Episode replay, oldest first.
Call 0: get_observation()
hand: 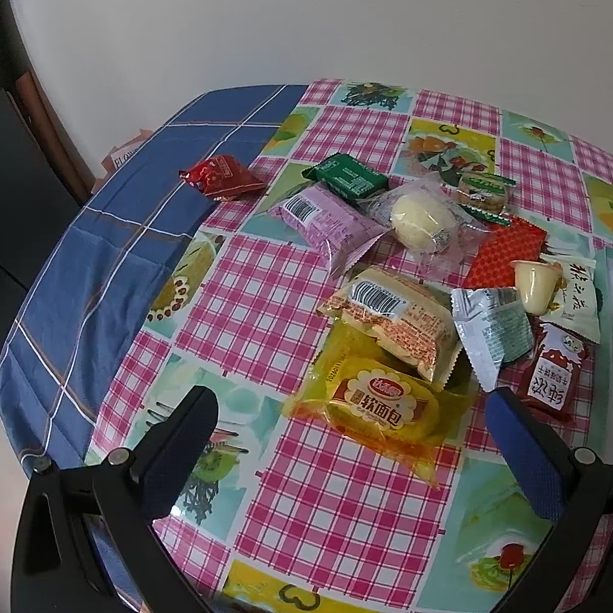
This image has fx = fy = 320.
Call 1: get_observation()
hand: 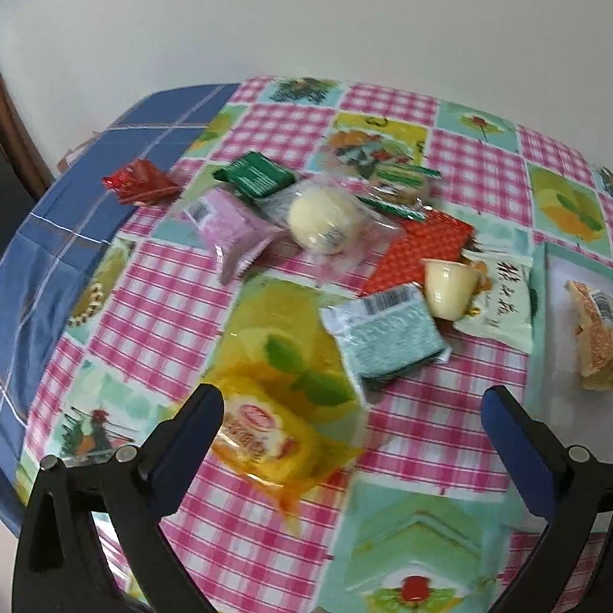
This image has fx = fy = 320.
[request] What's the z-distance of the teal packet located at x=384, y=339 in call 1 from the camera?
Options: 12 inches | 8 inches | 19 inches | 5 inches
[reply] 8 inches
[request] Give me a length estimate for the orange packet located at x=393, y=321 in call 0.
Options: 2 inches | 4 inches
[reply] 4 inches
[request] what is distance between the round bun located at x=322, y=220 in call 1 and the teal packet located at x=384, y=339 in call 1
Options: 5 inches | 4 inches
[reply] 4 inches
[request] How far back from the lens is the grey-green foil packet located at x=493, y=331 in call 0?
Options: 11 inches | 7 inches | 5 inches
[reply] 7 inches
